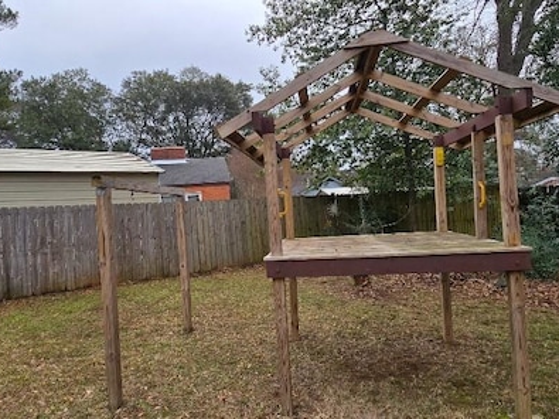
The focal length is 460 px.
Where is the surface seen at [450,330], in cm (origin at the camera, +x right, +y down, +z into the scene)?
(170, 120, 456)

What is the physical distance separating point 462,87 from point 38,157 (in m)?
9.34

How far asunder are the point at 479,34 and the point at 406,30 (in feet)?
5.62

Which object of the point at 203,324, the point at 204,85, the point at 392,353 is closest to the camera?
the point at 392,353

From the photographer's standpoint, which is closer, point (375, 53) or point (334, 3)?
point (375, 53)

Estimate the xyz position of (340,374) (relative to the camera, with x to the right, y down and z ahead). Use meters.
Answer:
(0.52, 1.40, 3.89)

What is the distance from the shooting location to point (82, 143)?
25.1 metres

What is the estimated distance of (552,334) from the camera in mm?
4761

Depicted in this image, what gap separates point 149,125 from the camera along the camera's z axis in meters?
30.7

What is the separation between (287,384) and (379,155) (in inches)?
288

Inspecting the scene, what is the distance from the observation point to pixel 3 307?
22.1ft

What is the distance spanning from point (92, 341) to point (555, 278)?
277 inches

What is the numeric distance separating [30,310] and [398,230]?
776 cm

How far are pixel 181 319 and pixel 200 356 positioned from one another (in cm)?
152

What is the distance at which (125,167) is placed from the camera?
11.4 meters

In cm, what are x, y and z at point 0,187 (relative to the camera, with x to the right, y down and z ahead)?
(-565, -44, 923)

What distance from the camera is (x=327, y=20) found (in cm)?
963

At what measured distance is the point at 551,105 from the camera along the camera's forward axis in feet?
10.1

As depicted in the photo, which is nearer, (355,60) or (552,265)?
(355,60)

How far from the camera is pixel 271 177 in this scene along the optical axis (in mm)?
3240

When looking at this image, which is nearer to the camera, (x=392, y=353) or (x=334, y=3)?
(x=392, y=353)

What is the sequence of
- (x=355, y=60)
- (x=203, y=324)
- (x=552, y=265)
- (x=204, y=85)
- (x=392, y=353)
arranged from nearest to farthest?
(x=355, y=60) → (x=392, y=353) → (x=203, y=324) → (x=552, y=265) → (x=204, y=85)

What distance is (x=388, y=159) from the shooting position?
31.8ft
